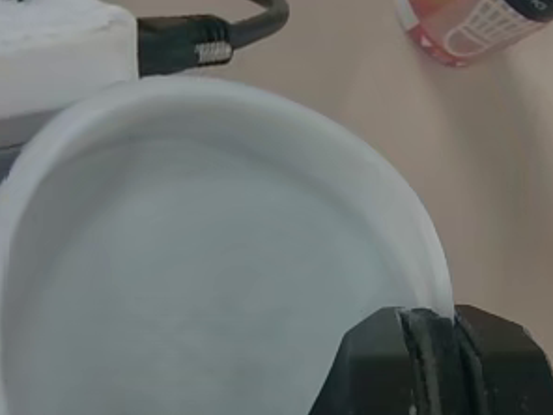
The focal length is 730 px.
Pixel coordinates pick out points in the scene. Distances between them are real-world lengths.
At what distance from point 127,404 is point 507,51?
0.34m

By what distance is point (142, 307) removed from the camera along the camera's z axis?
0.338ft

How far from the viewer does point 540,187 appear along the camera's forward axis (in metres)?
0.38

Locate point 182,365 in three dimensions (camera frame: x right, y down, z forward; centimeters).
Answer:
(-1.3, 2.2, 10.5)

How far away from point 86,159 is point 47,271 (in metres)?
0.01

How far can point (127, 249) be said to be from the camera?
0.333 ft

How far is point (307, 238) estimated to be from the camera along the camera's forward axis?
110mm

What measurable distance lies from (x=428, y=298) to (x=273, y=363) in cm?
2.6

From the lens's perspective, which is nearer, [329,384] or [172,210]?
[329,384]

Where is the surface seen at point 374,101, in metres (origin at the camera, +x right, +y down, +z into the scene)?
(0.044, -0.046, 0.329)

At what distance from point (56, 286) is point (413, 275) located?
0.05m

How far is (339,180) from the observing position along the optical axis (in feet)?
0.36

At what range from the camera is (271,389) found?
0.11 m

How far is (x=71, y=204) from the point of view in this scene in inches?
3.69

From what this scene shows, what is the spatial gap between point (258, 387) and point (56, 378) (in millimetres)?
29

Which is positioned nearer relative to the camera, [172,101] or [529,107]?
[172,101]

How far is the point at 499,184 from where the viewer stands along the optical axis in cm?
36.0

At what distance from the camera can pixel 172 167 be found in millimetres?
103

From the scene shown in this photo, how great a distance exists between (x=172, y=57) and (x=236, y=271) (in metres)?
0.07

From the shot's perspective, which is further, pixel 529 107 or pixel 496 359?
pixel 529 107

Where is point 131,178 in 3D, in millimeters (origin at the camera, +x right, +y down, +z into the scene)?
(-18, -4, 99)

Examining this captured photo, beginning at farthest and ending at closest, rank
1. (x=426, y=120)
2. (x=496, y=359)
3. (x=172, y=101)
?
(x=426, y=120) > (x=172, y=101) > (x=496, y=359)

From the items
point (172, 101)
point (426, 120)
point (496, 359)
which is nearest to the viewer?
point (496, 359)
